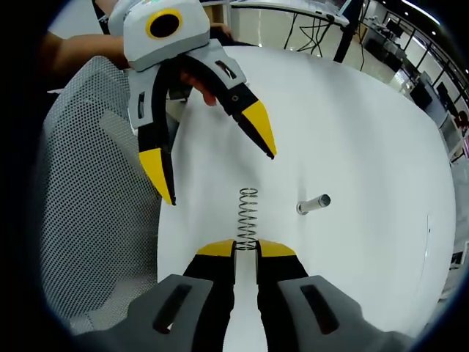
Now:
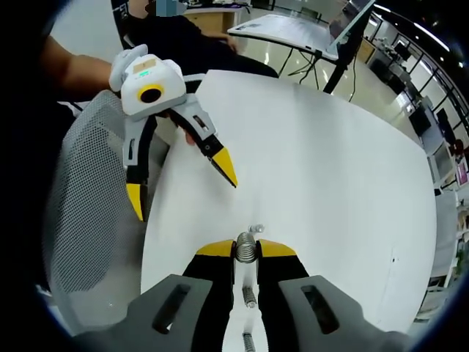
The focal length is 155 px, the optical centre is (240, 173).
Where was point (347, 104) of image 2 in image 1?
[361, 73]
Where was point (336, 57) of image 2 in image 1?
[347, 22]
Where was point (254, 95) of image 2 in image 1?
[269, 64]
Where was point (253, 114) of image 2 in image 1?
[272, 81]
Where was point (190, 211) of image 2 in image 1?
[215, 196]
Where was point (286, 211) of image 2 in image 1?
[333, 182]
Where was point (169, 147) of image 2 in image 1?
[179, 124]
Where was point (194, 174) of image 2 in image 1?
[215, 149]
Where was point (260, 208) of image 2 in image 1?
[305, 181]
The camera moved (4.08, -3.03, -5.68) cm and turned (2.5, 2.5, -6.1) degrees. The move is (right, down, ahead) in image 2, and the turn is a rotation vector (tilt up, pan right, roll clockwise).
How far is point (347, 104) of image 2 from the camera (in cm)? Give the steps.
In image 1: (361, 73)
Lens distortion: too large to triangulate
Depth: about 38.1 cm
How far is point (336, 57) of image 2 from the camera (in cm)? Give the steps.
In image 1: (347, 22)
Lens distortion: too large to triangulate
Depth: about 21.8 cm
